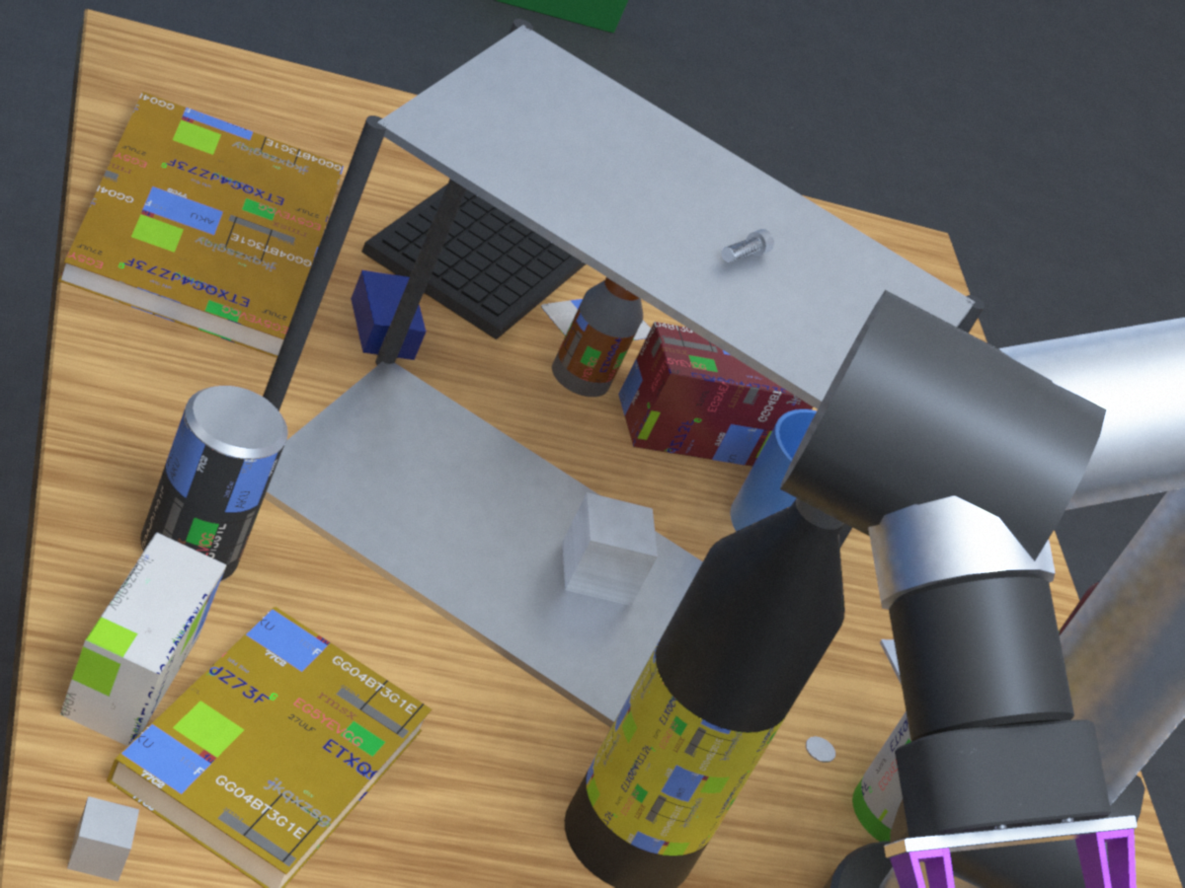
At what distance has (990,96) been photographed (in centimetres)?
417.6

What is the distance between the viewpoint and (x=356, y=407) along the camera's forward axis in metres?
1.749

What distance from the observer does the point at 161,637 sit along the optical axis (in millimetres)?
1423

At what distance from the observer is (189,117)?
192.2cm

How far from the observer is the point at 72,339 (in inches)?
66.89

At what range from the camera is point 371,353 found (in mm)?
1811

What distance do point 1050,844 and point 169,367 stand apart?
0.705 metres

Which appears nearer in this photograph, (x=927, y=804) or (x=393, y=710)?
(x=927, y=804)

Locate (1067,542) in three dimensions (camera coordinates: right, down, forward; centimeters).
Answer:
(63.9, 13.2, 325.0)

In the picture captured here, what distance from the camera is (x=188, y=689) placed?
4.808 feet

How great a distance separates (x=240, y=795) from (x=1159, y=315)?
8.757ft

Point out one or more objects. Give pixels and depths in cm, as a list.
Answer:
- block [380, 311]: 180.5 cm
- book [270, 749]: 145.2 cm

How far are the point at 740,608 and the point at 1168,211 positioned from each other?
2914 millimetres

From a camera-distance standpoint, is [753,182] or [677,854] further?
[753,182]

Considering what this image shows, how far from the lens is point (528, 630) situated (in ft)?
5.372

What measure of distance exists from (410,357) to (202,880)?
54.4 cm

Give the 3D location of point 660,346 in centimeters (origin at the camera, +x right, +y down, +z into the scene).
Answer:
(5.1, -7.3, 182.4)

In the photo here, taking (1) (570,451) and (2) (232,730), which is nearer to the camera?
(2) (232,730)
